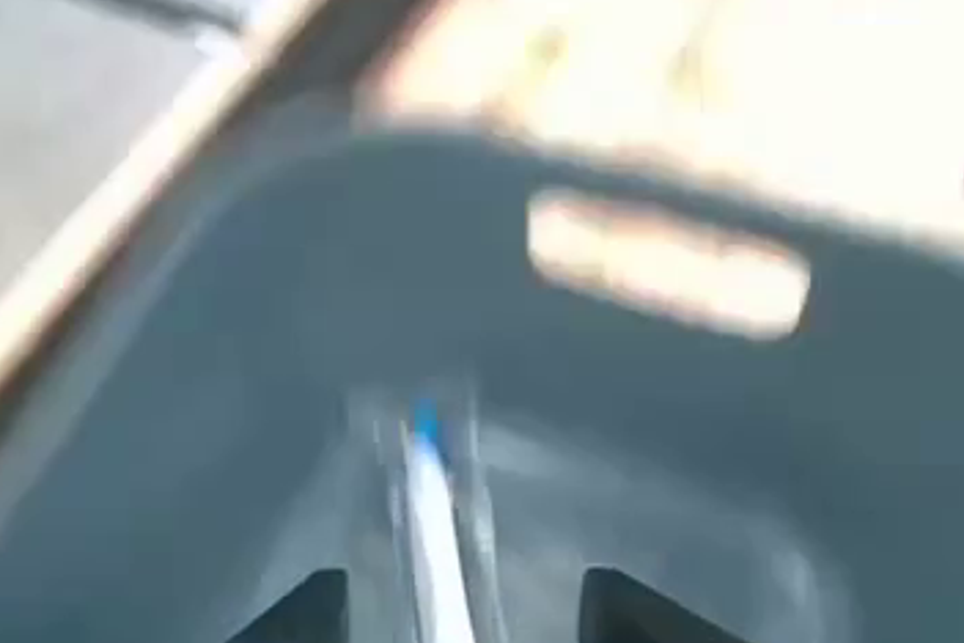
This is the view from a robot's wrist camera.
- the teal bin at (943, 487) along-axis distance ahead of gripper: 0.039 metres
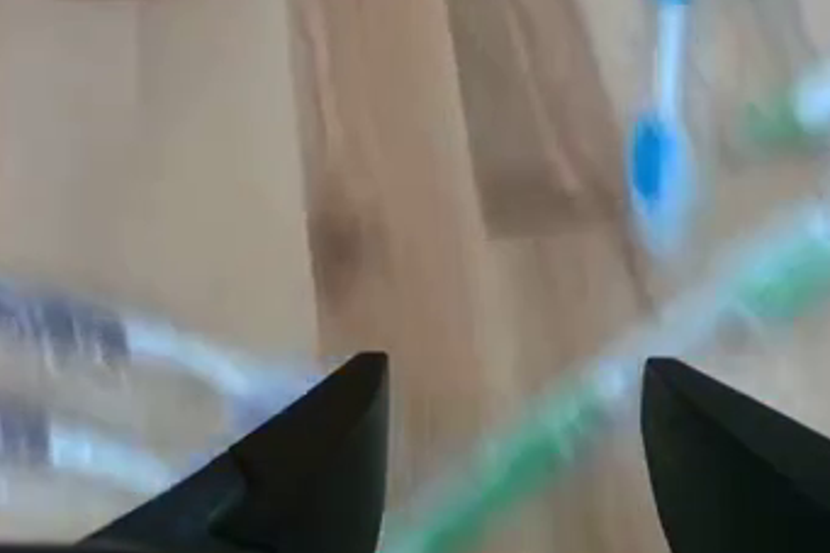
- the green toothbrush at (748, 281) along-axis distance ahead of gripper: 0.065 metres
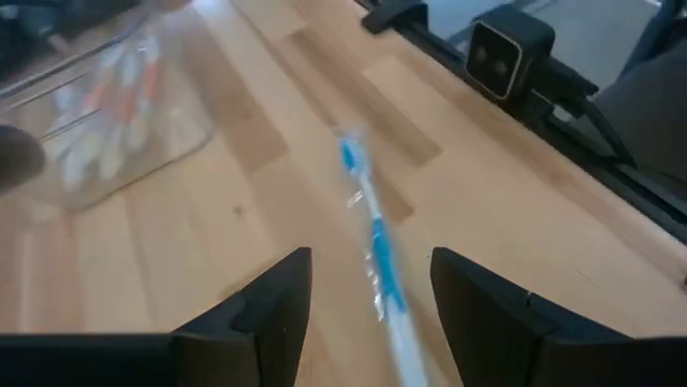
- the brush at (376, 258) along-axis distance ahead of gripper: 0.089 metres
